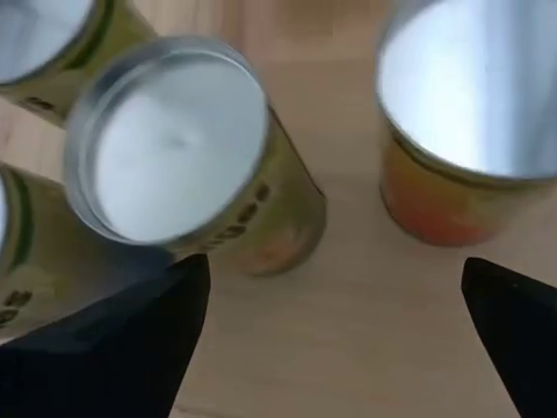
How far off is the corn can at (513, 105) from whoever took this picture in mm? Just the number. 84
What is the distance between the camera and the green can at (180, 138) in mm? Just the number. 112
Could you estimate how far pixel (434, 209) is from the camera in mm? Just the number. 119
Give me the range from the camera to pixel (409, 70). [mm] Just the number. 93
